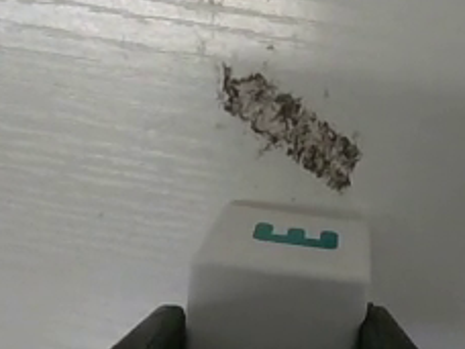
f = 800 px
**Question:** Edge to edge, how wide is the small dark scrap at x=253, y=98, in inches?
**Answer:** 0.4 in

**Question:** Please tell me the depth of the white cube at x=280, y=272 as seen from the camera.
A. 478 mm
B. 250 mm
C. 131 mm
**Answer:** C

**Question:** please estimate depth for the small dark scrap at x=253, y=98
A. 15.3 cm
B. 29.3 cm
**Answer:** A

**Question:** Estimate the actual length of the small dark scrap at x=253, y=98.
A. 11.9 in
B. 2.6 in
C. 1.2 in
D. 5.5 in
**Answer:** C

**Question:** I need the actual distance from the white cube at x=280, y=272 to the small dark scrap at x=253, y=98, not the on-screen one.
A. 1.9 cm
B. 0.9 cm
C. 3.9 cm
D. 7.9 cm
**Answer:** C

